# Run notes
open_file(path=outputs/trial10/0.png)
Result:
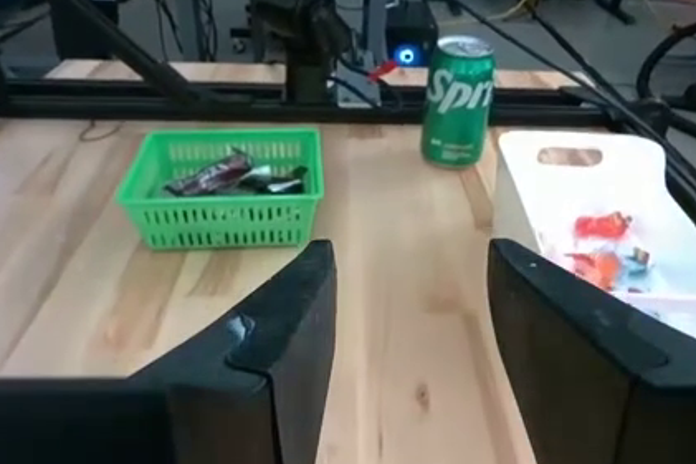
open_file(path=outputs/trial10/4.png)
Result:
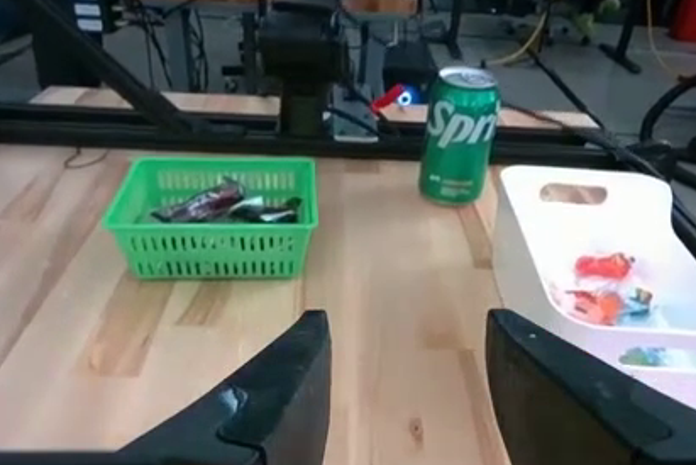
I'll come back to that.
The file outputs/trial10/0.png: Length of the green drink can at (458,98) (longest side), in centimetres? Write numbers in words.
twelve centimetres

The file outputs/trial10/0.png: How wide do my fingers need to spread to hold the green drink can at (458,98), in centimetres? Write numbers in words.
six centimetres

